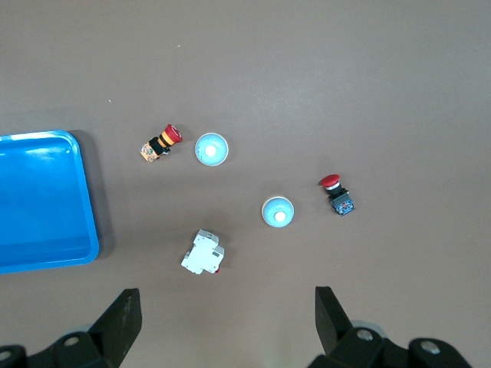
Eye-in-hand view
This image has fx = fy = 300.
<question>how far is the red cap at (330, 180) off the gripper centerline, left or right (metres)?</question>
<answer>Should be 0.175 metres right.</answer>
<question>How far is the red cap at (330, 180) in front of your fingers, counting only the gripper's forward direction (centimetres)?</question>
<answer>41.4 centimetres forward.</answer>
